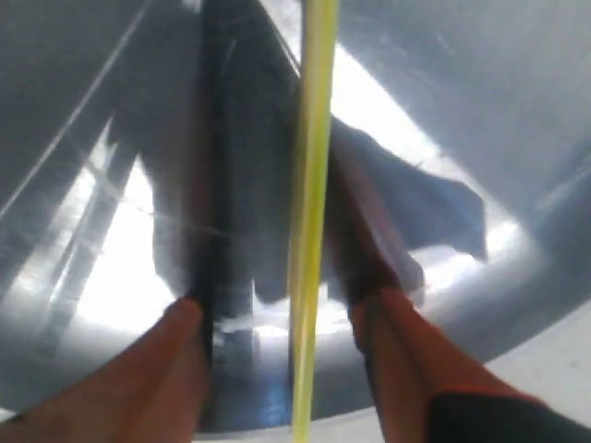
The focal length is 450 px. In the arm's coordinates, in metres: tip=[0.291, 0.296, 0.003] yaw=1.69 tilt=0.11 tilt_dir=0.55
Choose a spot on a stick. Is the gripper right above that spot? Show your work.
Stick: at (309, 232)
Going straight down, the gripper lands at: (290, 303)
Error right in the image: about 0.003 m
Error up in the image: about 0.029 m
Image right, in the arm's axes = (cos(yaw), sin(yaw)) = (cos(1.69), sin(1.69)) = (-0.119, 0.993)
Image up, in the arm's axes = (-sin(yaw), cos(yaw)) = (-0.993, -0.119)
Move = error right * image right + error up * image up = 0.003 * (-0.119, 0.993) + 0.029 * (-0.993, -0.119) = (-0.029, 0.000) m
Target = tip + move = (0.291, 0.296) + (-0.029, 0.000) = (0.262, 0.296) m
Length of the move = sqrt((-0.029)^2 + 0.000^2) = 0.029 m
Lined up (within 0.02 m)? 0.029 >= 0.02, so no
